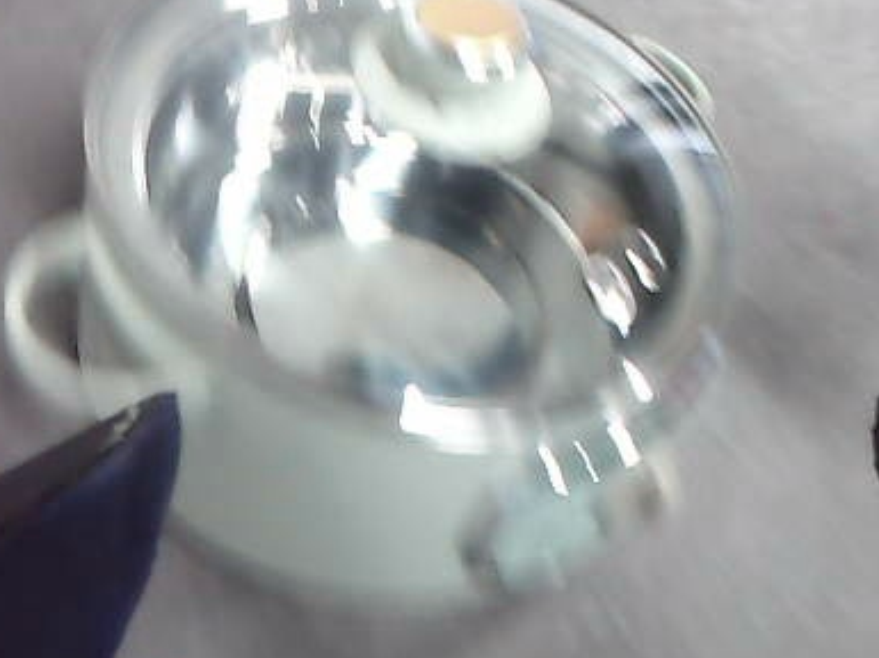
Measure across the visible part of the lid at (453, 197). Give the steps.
Physical size ≈ 23.4 cm
Opposite edges: (90, 96), (719, 271)
Size in pixels = √((719 - 90)² + (271 - 96)²) = 653 px
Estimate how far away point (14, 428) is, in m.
0.416
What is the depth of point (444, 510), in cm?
33.7
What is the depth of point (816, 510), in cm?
48.9
